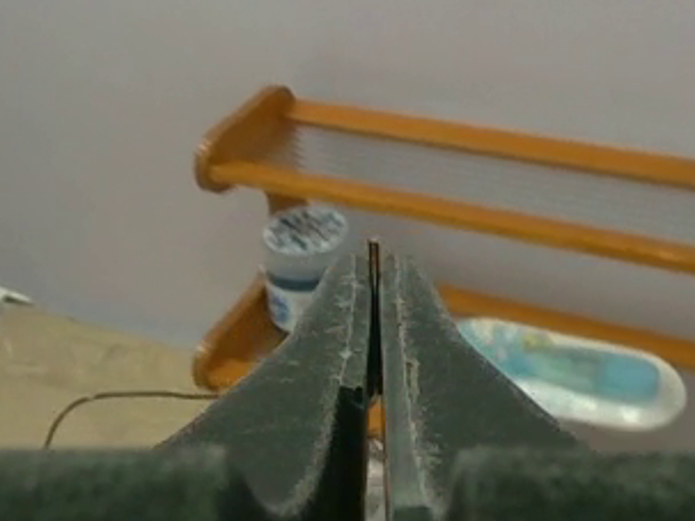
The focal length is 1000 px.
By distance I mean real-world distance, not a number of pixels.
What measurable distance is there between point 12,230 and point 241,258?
0.274 metres

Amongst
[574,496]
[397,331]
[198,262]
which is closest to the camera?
[574,496]

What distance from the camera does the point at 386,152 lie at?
65.2 cm

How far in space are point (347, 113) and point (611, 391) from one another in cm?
25.0

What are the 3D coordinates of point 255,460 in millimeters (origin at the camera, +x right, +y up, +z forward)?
(-7, -15, 77)

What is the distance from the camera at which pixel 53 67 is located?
0.835 meters

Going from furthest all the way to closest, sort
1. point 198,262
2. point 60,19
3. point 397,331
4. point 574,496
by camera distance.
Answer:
point 198,262, point 60,19, point 397,331, point 574,496

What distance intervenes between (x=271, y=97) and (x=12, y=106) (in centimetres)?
32.2

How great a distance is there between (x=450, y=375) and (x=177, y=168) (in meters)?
0.757

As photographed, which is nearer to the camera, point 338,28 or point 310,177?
point 310,177

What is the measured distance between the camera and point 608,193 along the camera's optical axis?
58.8cm

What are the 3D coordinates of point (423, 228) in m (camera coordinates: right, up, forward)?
(0.056, 0.024, 0.729)

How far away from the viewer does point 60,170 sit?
0.905 meters

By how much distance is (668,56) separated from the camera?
1.926 ft

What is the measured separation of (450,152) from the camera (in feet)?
2.101

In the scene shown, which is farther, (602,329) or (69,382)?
(69,382)

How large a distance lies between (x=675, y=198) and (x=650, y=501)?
22.56 inches

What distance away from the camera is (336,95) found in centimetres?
71.6

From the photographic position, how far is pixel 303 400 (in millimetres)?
91

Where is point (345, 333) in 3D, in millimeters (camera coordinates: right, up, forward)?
(0, -8, 110)

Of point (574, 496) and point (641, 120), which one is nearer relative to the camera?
point (574, 496)

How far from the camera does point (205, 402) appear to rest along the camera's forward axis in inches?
35.05

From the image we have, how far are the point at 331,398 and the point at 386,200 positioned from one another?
493mm
